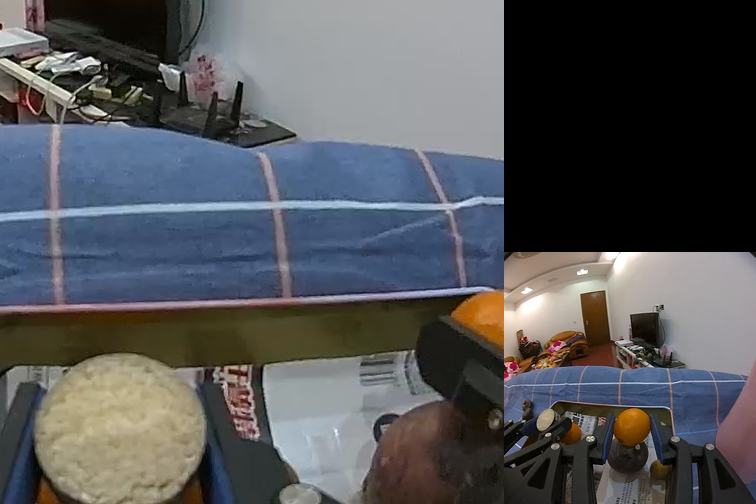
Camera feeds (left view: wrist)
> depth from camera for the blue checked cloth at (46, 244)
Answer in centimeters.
The depth is 19.3 centimetres.
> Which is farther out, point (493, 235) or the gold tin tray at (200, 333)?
Point (493, 235) is farther.
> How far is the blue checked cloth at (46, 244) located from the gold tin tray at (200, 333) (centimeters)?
approx 7.1 centimetres
